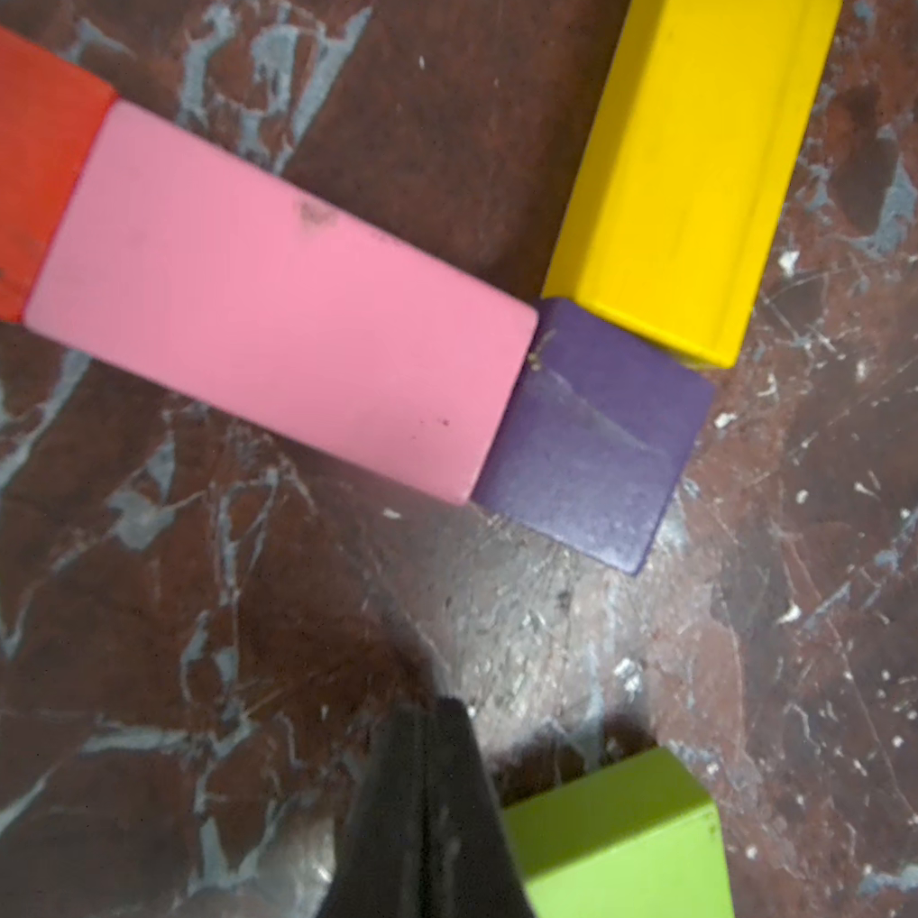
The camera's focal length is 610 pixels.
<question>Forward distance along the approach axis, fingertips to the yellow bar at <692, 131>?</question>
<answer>I'd say 3.5 cm.</answer>
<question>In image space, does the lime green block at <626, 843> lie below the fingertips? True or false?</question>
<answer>True.</answer>
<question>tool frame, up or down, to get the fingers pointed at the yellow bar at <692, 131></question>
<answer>It's up.</answer>
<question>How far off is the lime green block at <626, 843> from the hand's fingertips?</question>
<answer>Something like 3.4 cm.</answer>
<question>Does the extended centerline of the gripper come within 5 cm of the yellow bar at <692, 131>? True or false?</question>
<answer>false</answer>
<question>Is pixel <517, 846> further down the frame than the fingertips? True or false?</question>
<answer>True.</answer>
